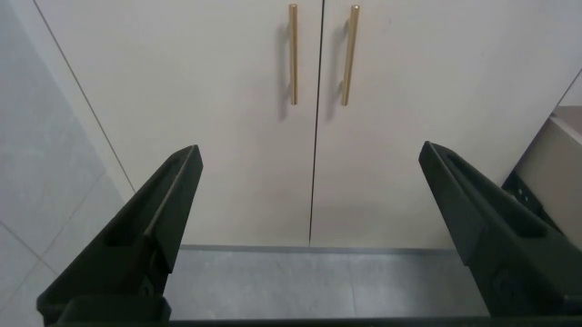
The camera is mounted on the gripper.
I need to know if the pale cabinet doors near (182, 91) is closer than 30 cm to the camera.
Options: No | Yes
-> No
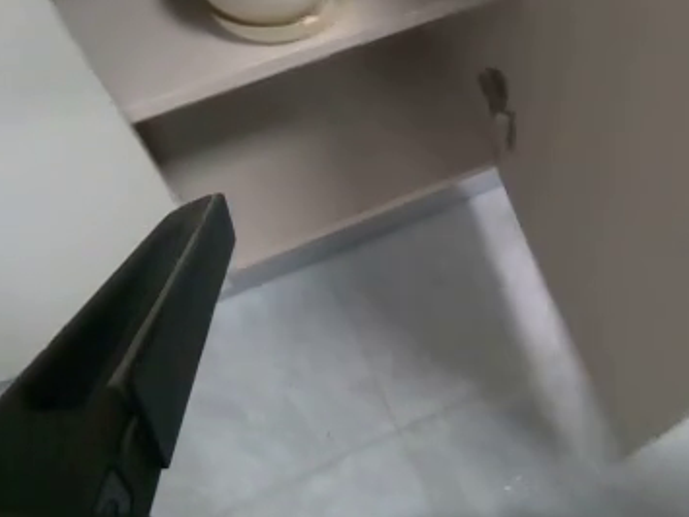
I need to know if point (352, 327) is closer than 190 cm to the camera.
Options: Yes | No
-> Yes
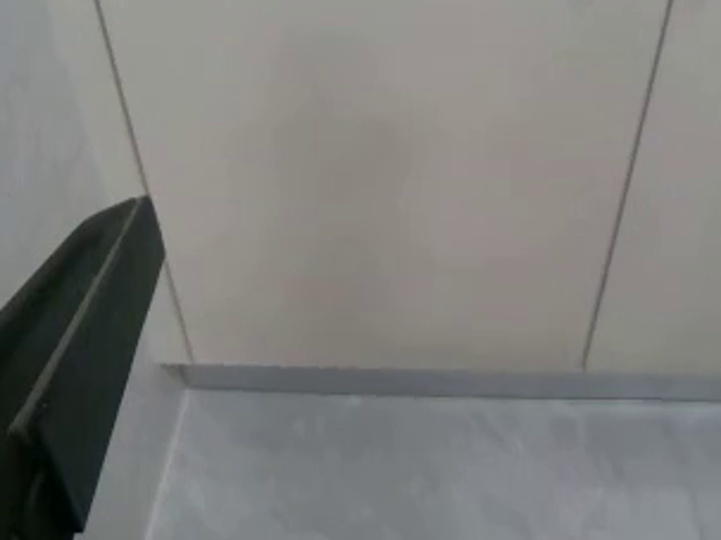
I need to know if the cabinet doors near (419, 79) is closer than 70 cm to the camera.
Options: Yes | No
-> Yes
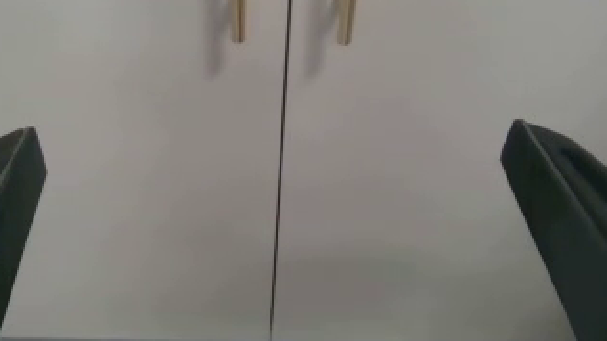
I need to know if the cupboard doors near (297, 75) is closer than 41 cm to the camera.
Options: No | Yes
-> No
